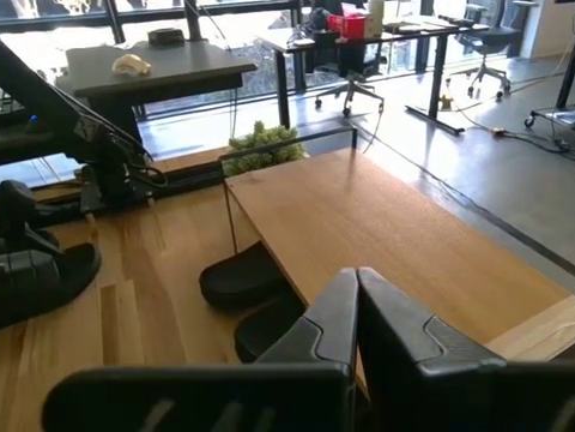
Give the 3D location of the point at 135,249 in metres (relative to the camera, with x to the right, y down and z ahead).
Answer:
(-0.240, 0.053, 0.644)

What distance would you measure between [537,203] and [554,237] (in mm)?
326

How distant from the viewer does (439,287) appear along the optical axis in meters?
0.319

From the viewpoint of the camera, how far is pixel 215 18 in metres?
3.460

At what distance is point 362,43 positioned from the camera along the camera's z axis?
2.458 m

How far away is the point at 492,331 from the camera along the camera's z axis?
27.7 cm

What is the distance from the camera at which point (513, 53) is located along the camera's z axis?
4.457 metres

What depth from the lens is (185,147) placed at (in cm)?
278.0

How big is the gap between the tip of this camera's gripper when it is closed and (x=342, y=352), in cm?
4.8

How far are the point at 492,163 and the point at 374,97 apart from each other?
1423 mm

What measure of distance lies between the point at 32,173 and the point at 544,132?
11.177 ft

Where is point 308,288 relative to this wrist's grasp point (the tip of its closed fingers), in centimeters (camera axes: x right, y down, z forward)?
(-0.2, 4.3, 22.6)

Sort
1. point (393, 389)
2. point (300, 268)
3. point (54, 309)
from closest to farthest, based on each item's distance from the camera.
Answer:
point (393, 389)
point (300, 268)
point (54, 309)

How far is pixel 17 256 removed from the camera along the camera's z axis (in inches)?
21.23

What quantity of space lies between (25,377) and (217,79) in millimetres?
797

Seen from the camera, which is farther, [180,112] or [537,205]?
[180,112]

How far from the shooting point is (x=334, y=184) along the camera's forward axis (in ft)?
1.581

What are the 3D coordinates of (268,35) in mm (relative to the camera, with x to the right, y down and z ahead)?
(-118, -1198, 2601)

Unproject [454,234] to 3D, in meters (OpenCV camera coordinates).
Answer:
(0.169, 0.019, 0.378)

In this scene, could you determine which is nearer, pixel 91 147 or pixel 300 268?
pixel 300 268

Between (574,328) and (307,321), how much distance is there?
29.7 cm

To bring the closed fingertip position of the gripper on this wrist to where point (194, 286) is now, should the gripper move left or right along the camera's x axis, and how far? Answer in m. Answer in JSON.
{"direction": "left", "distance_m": 0.148}

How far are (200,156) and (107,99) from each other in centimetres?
29.5

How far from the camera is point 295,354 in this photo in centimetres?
6.1

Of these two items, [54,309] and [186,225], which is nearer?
[54,309]

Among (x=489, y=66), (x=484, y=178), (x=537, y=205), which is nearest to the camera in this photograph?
(x=537, y=205)

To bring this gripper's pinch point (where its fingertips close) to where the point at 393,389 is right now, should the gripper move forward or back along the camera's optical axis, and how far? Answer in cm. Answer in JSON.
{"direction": "back", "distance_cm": 3.9}
